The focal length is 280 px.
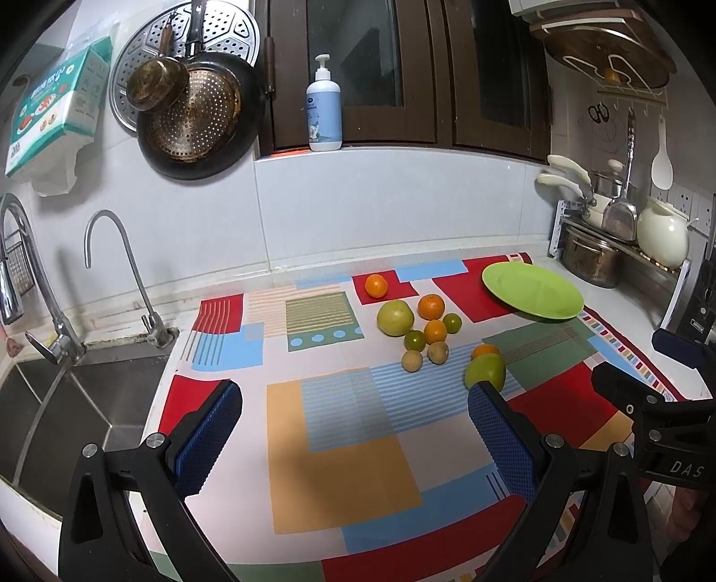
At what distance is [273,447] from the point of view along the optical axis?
0.785ft

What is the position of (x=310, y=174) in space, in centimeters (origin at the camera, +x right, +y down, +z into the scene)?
(-7.7, -22.0, 42.7)

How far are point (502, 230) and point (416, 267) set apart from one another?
254mm

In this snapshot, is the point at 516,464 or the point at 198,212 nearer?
the point at 516,464

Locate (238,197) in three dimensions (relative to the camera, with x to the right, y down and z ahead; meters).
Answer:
(-0.200, -0.183, 0.415)

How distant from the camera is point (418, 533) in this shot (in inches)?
6.34

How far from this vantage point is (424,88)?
434mm

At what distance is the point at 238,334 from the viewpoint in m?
0.40

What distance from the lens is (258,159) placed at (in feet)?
1.30

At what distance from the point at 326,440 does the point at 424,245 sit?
0.42 meters

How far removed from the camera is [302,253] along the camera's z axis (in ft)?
1.64

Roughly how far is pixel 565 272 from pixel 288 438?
2.316ft

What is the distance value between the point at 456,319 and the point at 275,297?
30.8 cm

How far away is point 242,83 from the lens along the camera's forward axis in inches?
11.22

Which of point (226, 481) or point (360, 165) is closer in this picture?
point (226, 481)

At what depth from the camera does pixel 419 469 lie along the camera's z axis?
0.21m

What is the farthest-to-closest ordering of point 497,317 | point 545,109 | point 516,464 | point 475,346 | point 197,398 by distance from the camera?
point 545,109 → point 497,317 → point 475,346 → point 197,398 → point 516,464
